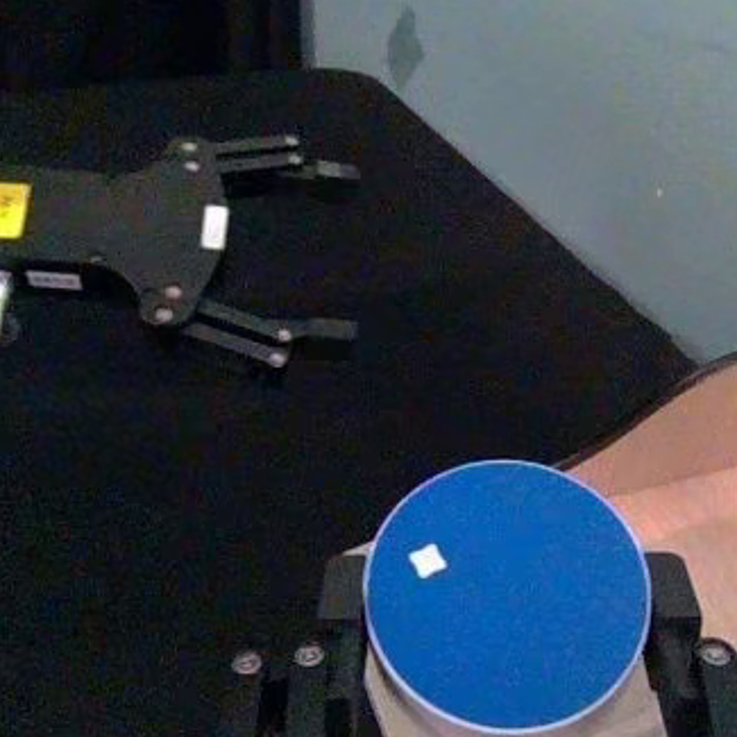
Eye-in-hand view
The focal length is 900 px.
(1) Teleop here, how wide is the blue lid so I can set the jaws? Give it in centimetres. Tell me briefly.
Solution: To grasp the blue lid, the gripper must open about 4.6 centimeters.
